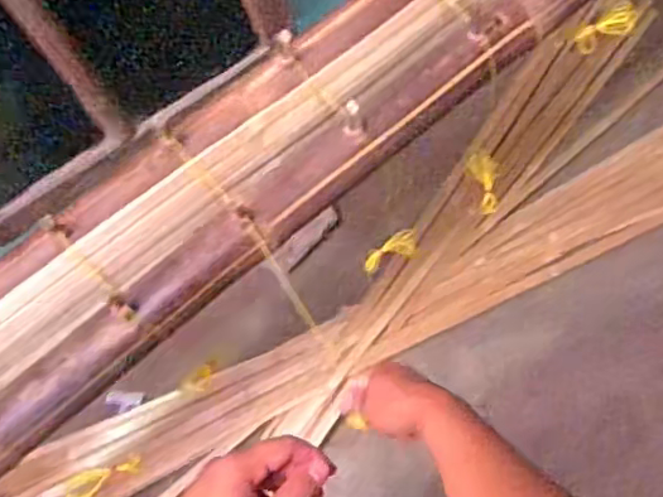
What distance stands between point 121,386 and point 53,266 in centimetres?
97.3

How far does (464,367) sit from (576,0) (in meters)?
0.957

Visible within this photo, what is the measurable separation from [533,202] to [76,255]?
114.0 centimetres

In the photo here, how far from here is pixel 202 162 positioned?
2.609 feet

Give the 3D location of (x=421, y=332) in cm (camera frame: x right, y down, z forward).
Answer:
(19.9, 18.4, 156.7)

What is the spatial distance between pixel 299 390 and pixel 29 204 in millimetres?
689

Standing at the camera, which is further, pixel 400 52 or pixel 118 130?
pixel 118 130

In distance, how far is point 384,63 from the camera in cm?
81.2

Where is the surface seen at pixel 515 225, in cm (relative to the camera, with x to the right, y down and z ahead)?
(42.5, -5.3, 162.2)

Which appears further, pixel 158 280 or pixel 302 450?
pixel 158 280

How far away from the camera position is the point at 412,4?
2.679 ft

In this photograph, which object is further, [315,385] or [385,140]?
[315,385]

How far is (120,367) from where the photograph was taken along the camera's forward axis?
2.426ft

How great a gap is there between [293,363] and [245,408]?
134mm

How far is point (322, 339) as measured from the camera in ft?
5.139

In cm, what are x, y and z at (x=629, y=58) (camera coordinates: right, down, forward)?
(73.0, -46.4, 171.0)

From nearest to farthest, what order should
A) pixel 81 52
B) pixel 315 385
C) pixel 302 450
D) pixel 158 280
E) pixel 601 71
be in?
pixel 302 450, pixel 158 280, pixel 81 52, pixel 315 385, pixel 601 71

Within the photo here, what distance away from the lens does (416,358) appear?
62.02 inches

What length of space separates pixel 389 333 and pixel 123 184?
0.852m

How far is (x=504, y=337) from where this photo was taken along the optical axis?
5.274 feet

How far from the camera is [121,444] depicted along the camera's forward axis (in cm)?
156.4

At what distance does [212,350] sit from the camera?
1.678 metres

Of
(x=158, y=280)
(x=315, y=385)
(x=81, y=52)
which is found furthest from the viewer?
(x=315, y=385)
